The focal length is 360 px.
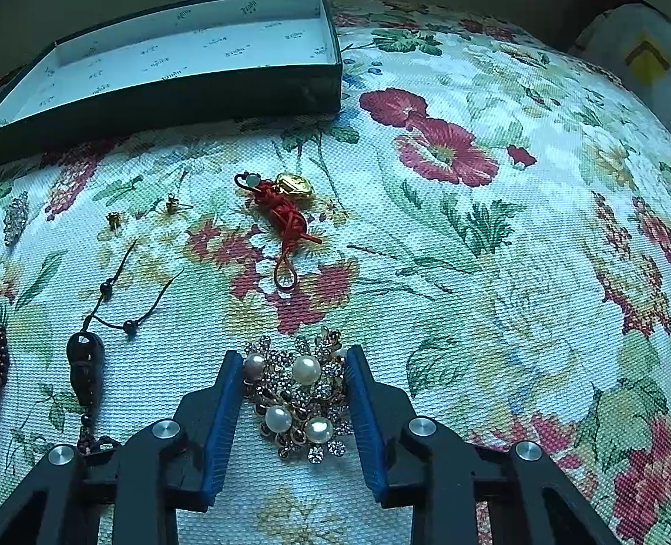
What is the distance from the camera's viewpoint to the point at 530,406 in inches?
4.86

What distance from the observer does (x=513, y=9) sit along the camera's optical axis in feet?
1.569

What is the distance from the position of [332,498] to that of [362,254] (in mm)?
100

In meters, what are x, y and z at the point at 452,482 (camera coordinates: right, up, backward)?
(0.025, -0.043, -0.062)

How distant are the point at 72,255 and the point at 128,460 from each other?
5.54 inches

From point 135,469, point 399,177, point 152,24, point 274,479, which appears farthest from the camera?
point 152,24

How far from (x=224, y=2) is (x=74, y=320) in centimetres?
34.9

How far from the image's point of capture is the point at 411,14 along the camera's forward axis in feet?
1.270

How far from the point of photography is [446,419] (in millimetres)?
122

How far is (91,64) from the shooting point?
27.8cm

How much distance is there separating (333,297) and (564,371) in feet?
0.356

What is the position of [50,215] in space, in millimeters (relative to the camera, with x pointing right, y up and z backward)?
(-171, 35, -166)

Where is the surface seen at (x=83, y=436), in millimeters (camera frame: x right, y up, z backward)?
(-96, -65, -105)

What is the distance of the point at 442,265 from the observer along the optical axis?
0.513ft

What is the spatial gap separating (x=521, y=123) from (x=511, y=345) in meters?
0.175

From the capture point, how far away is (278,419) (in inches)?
4.36

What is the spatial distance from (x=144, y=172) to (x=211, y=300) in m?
0.101

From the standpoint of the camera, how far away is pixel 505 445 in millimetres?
116

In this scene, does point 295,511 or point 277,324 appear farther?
point 277,324

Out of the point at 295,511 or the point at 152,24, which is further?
the point at 152,24

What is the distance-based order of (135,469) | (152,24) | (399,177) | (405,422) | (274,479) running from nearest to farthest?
(135,469), (405,422), (274,479), (399,177), (152,24)

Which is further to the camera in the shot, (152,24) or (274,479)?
(152,24)

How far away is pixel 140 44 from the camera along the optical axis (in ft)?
0.959
